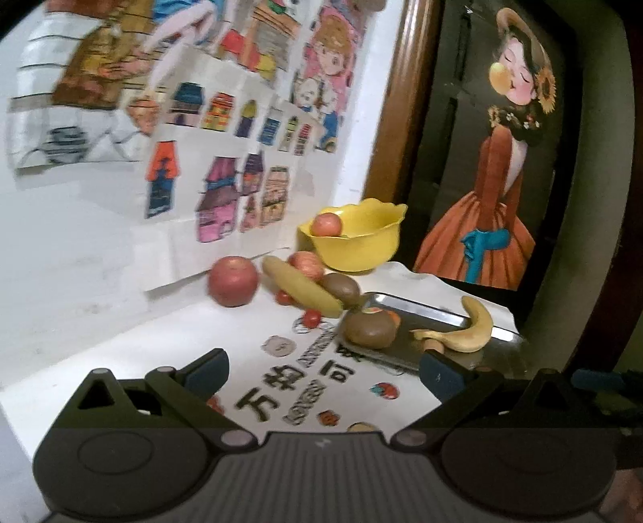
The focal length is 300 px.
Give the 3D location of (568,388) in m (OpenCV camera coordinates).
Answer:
(0.078, 0.035, 0.067)

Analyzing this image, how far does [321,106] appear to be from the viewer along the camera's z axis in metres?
0.506

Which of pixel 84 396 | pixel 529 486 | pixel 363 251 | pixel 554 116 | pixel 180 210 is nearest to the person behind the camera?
pixel 529 486

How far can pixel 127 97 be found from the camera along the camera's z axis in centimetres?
18.0

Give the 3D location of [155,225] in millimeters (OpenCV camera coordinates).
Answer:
(-175, -56, 272)

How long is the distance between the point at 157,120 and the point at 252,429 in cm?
28.8

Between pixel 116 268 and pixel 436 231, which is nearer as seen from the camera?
pixel 116 268

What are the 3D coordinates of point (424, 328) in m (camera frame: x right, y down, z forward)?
(0.156, 0.076, 0.438)

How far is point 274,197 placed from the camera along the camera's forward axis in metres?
0.477

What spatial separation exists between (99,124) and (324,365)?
0.322 m

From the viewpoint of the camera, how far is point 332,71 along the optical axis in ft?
1.599

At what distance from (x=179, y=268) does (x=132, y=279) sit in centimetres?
6.4

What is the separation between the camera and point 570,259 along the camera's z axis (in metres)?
1.134

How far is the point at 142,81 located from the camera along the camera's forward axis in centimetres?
18.6

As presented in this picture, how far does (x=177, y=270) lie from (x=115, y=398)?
0.274 meters

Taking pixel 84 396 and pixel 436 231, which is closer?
pixel 84 396

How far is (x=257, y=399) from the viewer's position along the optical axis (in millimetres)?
241

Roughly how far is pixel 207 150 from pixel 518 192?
1138mm

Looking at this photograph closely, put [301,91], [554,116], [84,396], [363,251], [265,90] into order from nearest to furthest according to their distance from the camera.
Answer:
[84,396] < [265,90] < [301,91] < [363,251] < [554,116]

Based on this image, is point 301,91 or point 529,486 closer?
point 529,486

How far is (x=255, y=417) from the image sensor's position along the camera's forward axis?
221 mm

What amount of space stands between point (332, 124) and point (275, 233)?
0.280m

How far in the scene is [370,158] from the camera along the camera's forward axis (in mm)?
708
